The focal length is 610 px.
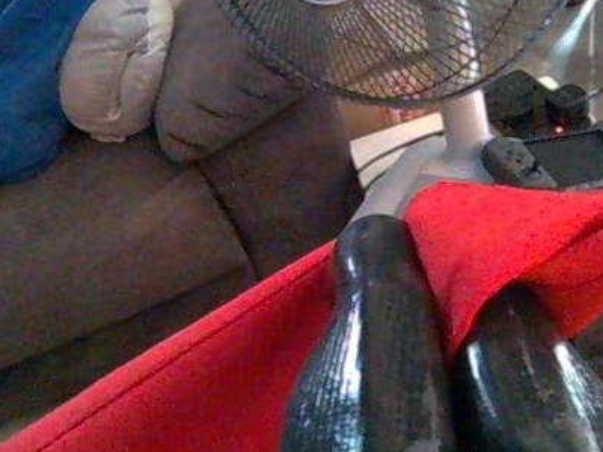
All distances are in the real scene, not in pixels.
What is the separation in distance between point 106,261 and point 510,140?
543 mm

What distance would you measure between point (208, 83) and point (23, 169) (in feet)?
1.014

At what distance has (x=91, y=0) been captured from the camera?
2.721 feet

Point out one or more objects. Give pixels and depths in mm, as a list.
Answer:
- red cloth (541, 240): 65 mm

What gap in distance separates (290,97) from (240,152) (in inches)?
4.08

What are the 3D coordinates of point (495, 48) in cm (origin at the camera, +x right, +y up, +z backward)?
(14.6, 13.4, -45.5)

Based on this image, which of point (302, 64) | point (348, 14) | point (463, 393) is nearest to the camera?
point (463, 393)

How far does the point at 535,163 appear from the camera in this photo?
61.1 cm

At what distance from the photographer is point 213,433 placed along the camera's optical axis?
3.71 inches

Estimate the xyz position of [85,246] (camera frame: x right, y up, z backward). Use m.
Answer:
(-0.288, -0.027, -0.837)

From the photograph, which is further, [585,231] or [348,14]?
[348,14]

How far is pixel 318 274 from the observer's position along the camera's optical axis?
0.326 feet

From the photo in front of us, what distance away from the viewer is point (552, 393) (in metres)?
0.056

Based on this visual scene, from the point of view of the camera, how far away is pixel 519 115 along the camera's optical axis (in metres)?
0.720

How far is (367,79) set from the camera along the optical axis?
1.693 feet

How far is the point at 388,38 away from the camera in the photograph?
1.560 feet

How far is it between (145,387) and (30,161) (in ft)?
2.830

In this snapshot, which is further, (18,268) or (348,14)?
(18,268)
